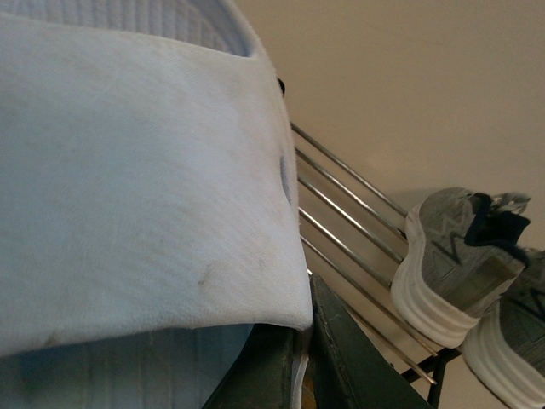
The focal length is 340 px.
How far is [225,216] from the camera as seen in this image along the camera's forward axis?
0.065 metres

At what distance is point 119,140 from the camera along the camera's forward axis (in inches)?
2.48

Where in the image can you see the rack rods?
(346, 215)

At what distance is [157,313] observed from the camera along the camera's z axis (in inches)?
2.28

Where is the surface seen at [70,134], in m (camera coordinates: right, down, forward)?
(-0.037, -0.014, 0.062)

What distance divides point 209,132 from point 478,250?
24.9cm

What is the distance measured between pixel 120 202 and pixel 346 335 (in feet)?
0.170

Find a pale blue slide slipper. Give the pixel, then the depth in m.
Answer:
[128,187], 0.061 m

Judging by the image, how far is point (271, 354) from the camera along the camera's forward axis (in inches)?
2.56

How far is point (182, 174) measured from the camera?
63 mm

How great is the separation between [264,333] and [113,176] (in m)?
0.041

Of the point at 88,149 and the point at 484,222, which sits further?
the point at 484,222

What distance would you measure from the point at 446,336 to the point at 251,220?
264 millimetres

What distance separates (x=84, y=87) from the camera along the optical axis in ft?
0.211

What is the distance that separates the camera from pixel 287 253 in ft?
0.248

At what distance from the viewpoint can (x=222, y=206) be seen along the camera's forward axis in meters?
0.065

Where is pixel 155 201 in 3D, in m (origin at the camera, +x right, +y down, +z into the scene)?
(-0.021, -0.001, 0.061)

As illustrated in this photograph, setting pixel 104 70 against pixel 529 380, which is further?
pixel 529 380
